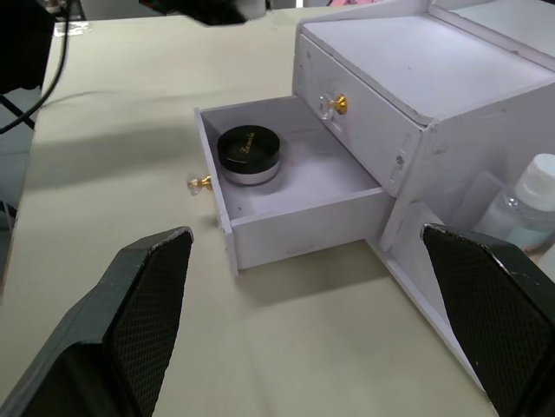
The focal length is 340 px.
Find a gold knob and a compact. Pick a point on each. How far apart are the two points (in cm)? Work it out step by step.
Gold knob: at (195, 184), depth ≈ 26.4 cm
Compact: at (247, 148), depth ≈ 28.1 cm
Gap across the image ≈ 5.0 cm
Depth gap = 28.1 − 26.4 = 1.7 cm
Total distance = √(gap across the image² + depth gap²) = √(5.0² + 1.7²) = 5.3 cm
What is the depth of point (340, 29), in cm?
26.7
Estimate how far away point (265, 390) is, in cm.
18.9
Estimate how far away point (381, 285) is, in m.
0.244
